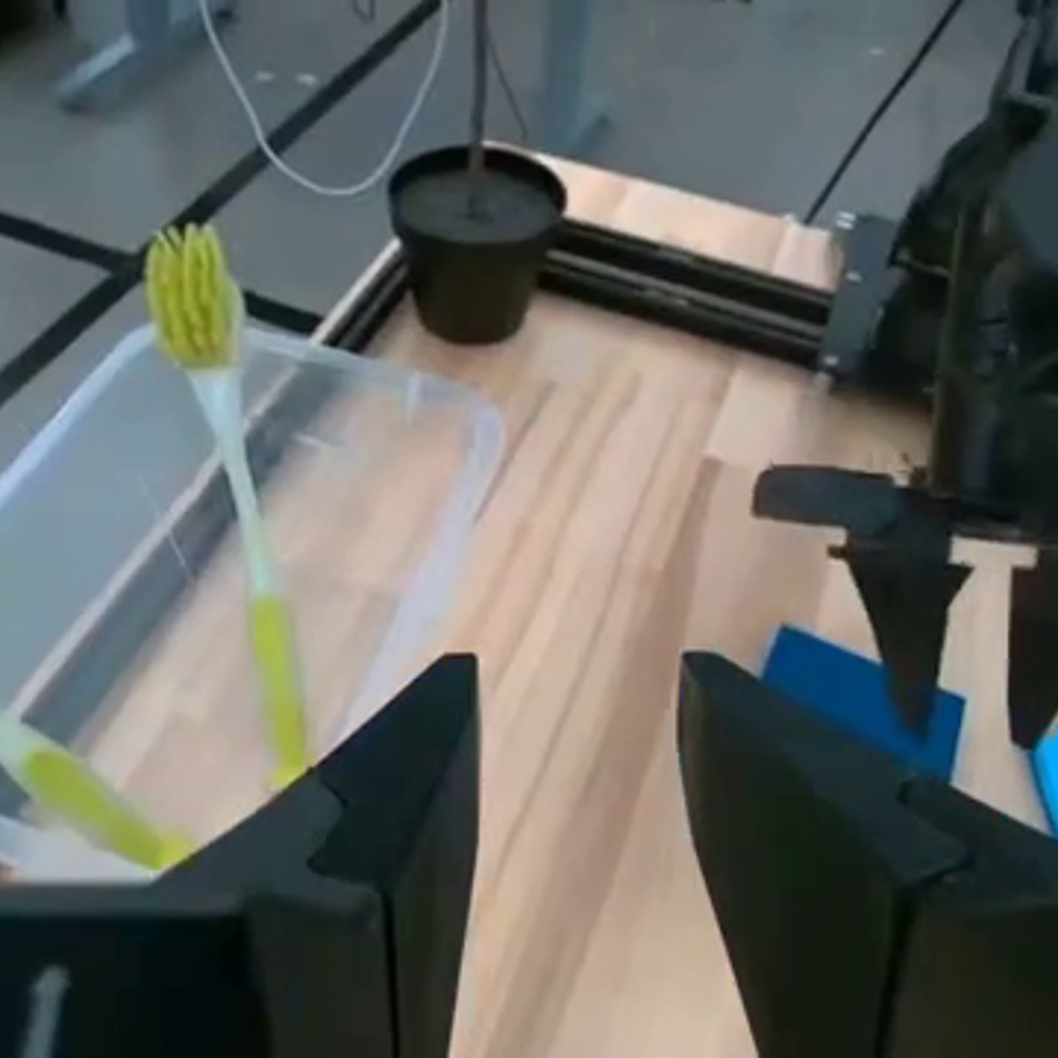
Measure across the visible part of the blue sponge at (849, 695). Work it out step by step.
Real size ≈ 10.4 cm
Edge pixels: (767, 661), (957, 740)
Size in pixels = √((957 − 767)² + (740 − 661)²) = 206 px
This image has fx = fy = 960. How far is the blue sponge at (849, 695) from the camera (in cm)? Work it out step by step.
Depth = focal length × real size ÷ size in pixels = 960 × 10.4 ÷ 206 = 48.5 cm
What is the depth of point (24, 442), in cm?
176.8
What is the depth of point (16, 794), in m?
0.448
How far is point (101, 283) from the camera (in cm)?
206.6
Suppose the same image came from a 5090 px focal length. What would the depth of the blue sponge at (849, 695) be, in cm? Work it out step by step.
Depth = focal length × real size ÷ size in pixels = 5090 × 10.4 ÷ 206 = 257.0 cm
